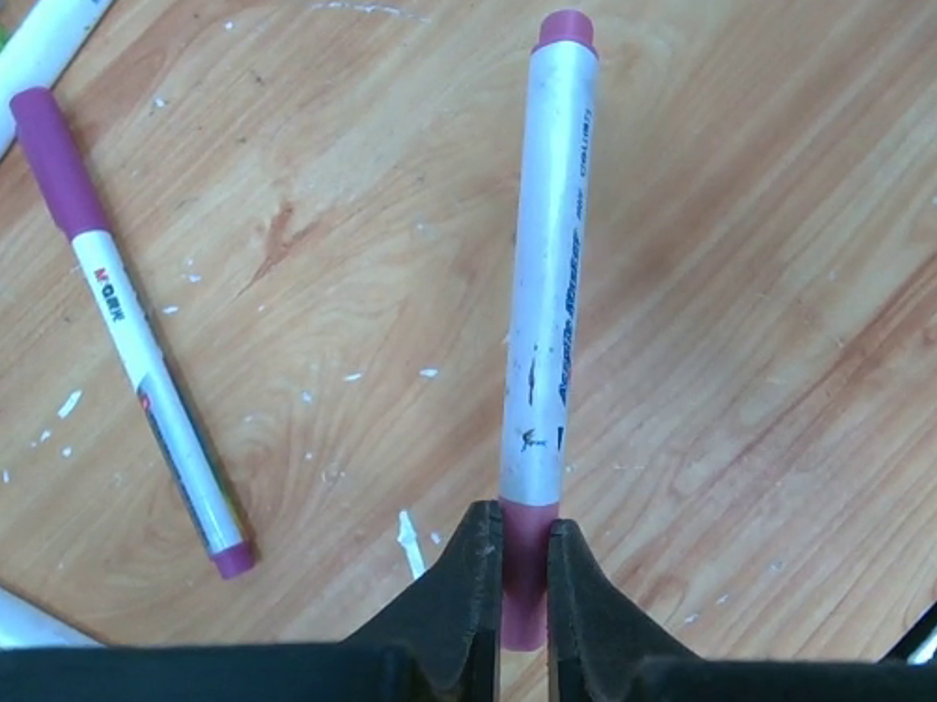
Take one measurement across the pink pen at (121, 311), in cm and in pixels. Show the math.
Physical size ≈ 14.2 cm
Endpoints: (24, 90), (236, 574)
Size in pixels = √((236 - 24)² + (574 - 90)²) = 528 px
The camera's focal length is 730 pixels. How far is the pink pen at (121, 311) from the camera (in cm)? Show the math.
Depth = focal length × physical size / size in pixels = 730 × 14.2 / 528 = 19.6 cm
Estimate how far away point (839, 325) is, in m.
0.205
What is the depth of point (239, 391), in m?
0.202
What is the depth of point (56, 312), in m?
0.202
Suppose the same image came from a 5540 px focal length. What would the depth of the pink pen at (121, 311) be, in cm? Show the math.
Depth = focal length × physical size / size in pixels = 5540 × 14.2 / 528 = 149.0 cm
